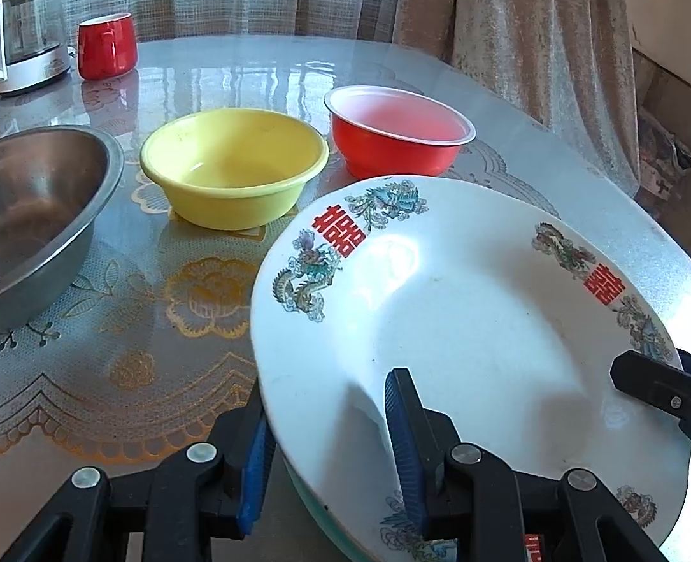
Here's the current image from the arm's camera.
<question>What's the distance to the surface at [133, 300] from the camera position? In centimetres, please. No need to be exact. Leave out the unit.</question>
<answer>18</answer>
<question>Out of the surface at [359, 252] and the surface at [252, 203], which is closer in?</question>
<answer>surface at [359, 252]</answer>
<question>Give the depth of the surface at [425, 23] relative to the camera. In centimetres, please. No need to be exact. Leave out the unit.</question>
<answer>84</answer>
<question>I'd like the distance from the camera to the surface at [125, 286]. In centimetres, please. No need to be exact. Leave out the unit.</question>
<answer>18</answer>
